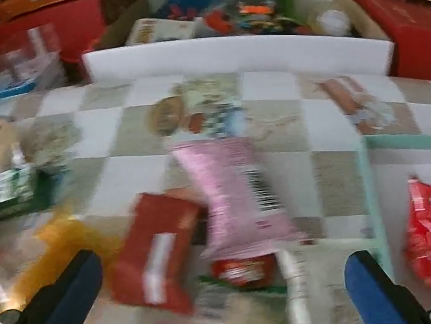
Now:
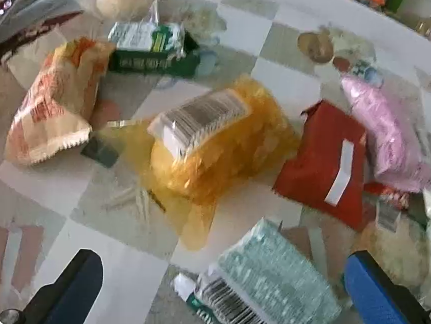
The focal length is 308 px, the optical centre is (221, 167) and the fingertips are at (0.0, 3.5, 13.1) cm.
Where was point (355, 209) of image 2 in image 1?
[182, 303]
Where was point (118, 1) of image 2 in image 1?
out of view
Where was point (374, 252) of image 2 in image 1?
out of view
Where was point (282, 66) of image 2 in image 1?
[129, 157]
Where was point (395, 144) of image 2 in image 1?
[220, 216]
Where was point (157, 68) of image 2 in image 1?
[22, 209]
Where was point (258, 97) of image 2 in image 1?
[54, 232]
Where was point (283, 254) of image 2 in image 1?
out of view
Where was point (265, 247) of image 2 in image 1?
out of view
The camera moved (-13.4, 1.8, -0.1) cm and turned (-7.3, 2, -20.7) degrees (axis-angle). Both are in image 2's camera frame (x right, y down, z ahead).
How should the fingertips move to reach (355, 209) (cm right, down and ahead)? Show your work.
Match in image 1: (182, 303)
Lens distortion: too large to triangulate
Depth ≈ 17.4 cm
Right of the camera ≈ 8.2 cm
Down from the camera ≈ 2.5 cm
Offset = (right, down, depth) - fingertips = (8.2, 2.5, 17.4) - (0.0, 3.5, 13.1) = (8.2, -1.0, 4.3) cm
If I closed now, would that point be between the fingertips? no
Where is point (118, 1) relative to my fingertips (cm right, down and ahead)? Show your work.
Match in image 1: out of view, so can't triangulate
Depth ≈ 23.2 cm
Right of the camera ≈ -9.1 cm
Down from the camera ≈ -14.6 cm
Offset = (right, down, depth) - fingertips = (-9.1, -14.6, 23.2) - (0.0, 3.5, 13.1) = (-9.1, -18.1, 10.1) cm
If I closed now, would that point be between the fingertips? no
